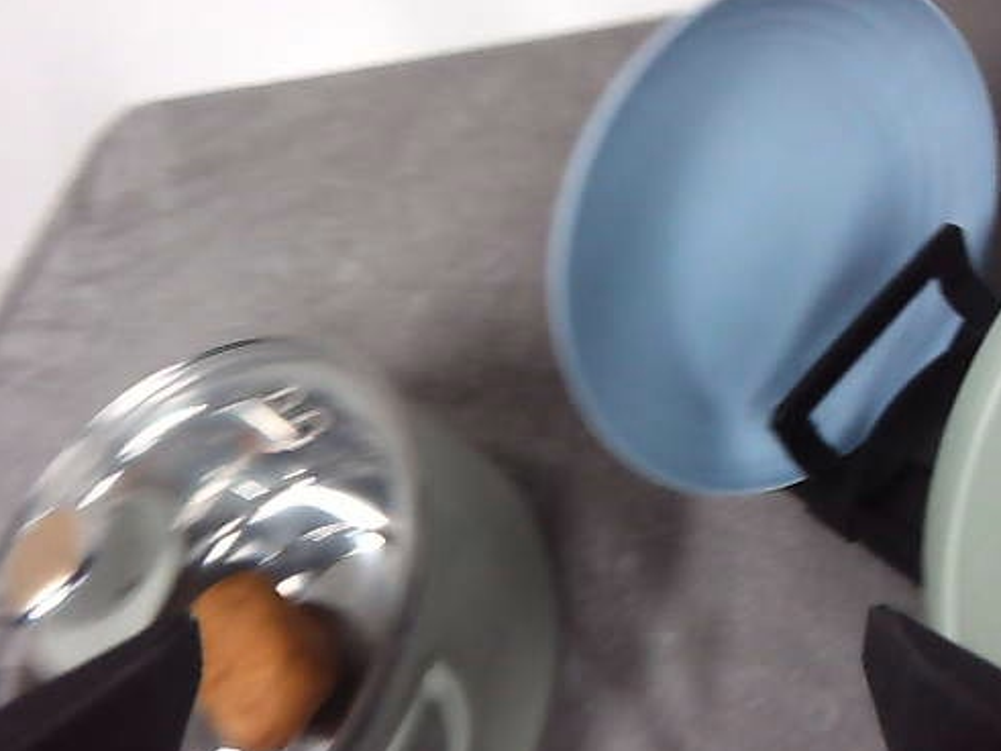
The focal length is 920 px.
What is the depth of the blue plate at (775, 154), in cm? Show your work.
Actual size: about 19.4 cm
Edges: (589, 421), (933, 7)
Size in pixels = sqrt((933 - 589)^2 + (421 - 7)^2) = 538 px
Distance = focal length * actual size / size in pixels = 920 * 19.4 / 538 = 33.2 cm
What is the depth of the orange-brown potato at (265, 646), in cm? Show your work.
Actual size: about 7.7 cm
Edges: (261, 577), (272, 750)
Size in pixels = sqrt((272 - 261)^2 + (750 - 577)^2) = 173 px
Distance = focal length * actual size / size in pixels = 920 * 7.7 / 173 = 40.9 cm
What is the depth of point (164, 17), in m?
0.792
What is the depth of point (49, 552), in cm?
33.0
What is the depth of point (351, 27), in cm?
73.1
